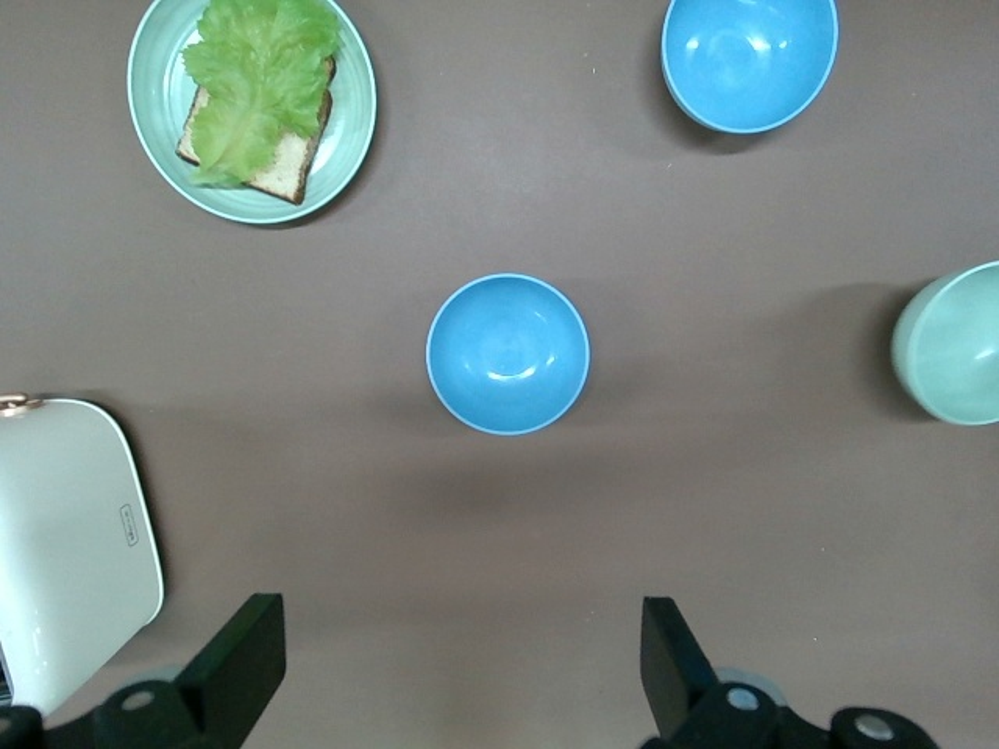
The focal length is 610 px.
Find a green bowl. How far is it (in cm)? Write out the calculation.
Pixel: (952, 344)
Edge pixels: (944, 276), (944, 420)
Apparent size = 420 - 276 = 144 px
Actual size: about 12.2 cm
Distance = focal length * actual size / apparent size = 610 * 12.2 / 144 = 51.7 cm
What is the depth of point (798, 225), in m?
0.531
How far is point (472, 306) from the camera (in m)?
0.513
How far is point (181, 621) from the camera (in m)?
0.599
